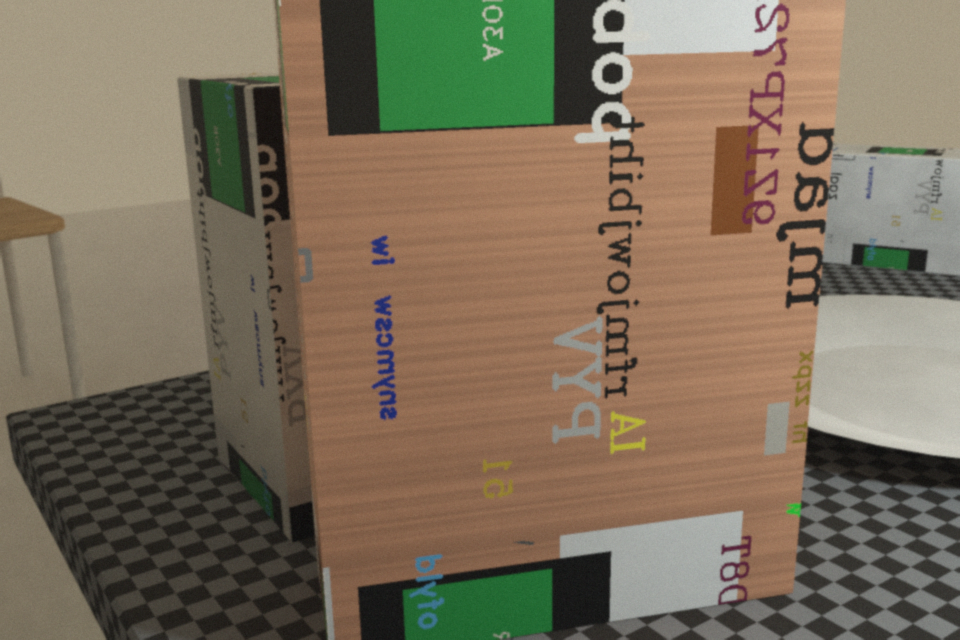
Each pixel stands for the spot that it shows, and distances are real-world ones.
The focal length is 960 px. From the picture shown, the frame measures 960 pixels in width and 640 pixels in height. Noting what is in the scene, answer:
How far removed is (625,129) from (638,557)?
5.53 inches

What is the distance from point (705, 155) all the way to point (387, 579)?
0.529 feet

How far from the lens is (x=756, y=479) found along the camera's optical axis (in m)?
0.32

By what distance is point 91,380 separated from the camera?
2435 mm

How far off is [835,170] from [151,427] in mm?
551

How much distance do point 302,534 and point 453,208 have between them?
0.17 metres

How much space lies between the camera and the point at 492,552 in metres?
0.31

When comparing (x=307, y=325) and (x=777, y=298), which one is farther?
(x=777, y=298)

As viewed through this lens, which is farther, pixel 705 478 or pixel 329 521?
pixel 705 478

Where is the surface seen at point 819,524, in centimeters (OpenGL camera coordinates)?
(13.5, -8.2, -38.5)

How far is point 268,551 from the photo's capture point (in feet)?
1.22

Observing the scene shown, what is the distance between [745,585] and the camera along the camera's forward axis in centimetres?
33.3

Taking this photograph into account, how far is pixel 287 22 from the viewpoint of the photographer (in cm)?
24.7

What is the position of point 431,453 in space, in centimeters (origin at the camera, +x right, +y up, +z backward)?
(-1.5, -4.0, -29.1)

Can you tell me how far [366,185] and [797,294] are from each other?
140 millimetres

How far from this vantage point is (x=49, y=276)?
136.23 inches

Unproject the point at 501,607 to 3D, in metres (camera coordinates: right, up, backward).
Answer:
(0.007, -0.093, -0.313)

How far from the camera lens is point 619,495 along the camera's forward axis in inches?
12.23

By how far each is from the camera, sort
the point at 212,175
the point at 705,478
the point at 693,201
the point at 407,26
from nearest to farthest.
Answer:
the point at 407,26 < the point at 693,201 < the point at 705,478 < the point at 212,175

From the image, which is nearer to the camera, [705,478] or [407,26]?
[407,26]

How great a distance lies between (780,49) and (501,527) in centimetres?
16.7

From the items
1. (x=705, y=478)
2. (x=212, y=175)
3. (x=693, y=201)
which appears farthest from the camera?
(x=212, y=175)

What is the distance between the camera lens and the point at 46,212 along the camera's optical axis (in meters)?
2.15
